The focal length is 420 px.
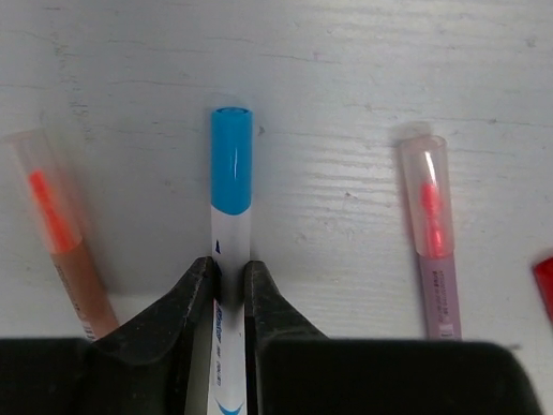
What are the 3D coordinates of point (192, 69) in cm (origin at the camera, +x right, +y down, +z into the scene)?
(-2.5, -4.0, 12.2)

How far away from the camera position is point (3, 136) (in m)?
0.126

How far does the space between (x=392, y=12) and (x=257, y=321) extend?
91 millimetres

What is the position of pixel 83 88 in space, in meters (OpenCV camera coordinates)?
(-0.058, -0.035, 0.122)

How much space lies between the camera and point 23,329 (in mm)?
157

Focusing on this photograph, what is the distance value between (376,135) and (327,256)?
0.148ft

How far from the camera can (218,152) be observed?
127 millimetres

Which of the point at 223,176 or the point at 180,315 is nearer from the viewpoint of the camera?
the point at 180,315

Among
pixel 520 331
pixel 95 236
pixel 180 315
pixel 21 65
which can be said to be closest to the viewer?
pixel 180 315

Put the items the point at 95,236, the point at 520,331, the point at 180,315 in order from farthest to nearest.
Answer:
the point at 520,331
the point at 95,236
the point at 180,315

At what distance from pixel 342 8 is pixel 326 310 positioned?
10.3 cm

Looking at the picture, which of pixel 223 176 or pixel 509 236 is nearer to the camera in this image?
pixel 223 176

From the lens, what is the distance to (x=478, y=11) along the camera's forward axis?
0.121 meters

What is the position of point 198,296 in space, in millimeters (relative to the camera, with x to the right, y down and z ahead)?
(-20, 22, 104)

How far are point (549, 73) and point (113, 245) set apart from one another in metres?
0.148

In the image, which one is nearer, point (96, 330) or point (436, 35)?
point (436, 35)

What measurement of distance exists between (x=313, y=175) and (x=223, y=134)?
33mm

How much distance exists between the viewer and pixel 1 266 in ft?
0.475

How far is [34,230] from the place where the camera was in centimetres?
14.0

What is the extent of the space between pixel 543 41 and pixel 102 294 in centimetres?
16.2

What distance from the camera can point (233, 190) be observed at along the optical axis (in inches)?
5.17

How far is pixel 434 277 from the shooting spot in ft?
0.484

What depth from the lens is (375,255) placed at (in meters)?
0.152
